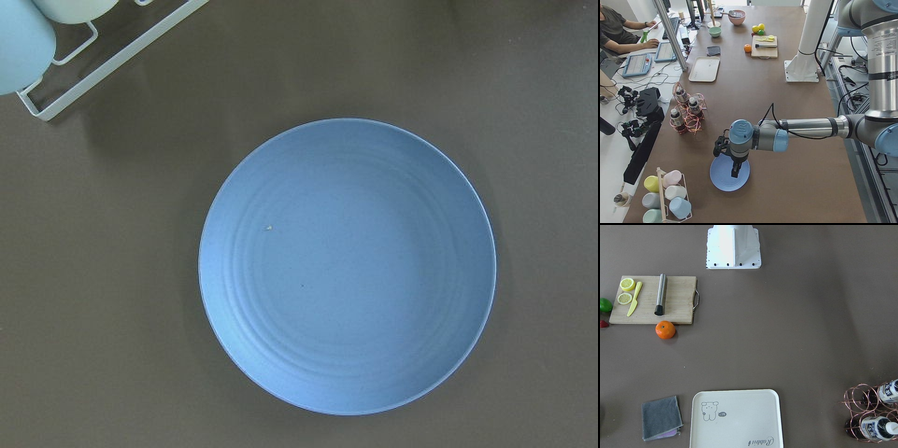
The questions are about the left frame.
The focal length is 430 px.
To pick up the bare plate located at (346, 266), how wide is it across?
Options: 19 inches | 9 inches | 39 inches | 82 inches
9 inches
